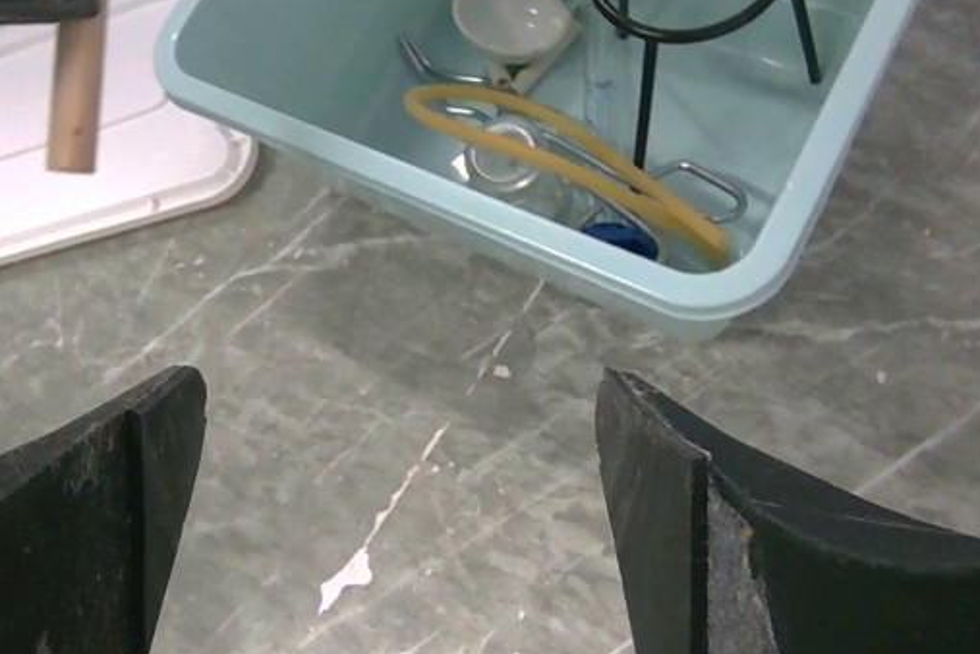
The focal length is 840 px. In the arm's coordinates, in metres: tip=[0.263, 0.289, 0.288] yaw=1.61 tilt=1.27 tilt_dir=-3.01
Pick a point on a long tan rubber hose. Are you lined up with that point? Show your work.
Long tan rubber hose: at (652, 204)
Going straight down, the gripper lands at: (590, 539)
Error right in the picture: about 0.044 m
Error up in the picture: about 0.135 m
Picture right, in the arm's axes = (cos(yaw), sin(yaw)) = (cos(1.61), sin(1.61)) = (-0.039, 0.999)
Picture up, in the arm's axes = (-sin(yaw), cos(yaw)) = (-0.999, -0.039)
Move = error right * picture right + error up * picture up = 0.044 * (-0.039, 0.999) + 0.135 * (-0.999, -0.039) = (-0.137, 0.039) m
New position = tip + move = (0.263, 0.289) + (-0.137, 0.039) = (0.126, 0.328) m
Distance to move = sqrt((-0.137)^2 + 0.039^2) = 0.142 m
Lined up (within 0.02 m)? 0.142 >= 0.02, so no
